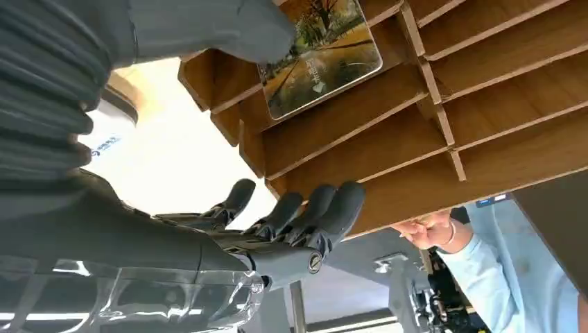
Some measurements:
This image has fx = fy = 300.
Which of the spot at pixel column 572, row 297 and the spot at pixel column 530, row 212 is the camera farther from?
the spot at pixel column 572, row 297

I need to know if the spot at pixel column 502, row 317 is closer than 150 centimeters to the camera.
yes

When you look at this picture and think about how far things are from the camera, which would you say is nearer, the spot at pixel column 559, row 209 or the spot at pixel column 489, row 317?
the spot at pixel column 559, row 209

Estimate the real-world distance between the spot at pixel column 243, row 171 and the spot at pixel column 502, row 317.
71.1 centimeters

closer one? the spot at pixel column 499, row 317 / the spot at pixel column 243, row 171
the spot at pixel column 243, row 171

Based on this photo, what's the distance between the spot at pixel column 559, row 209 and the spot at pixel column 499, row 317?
63.8 centimeters

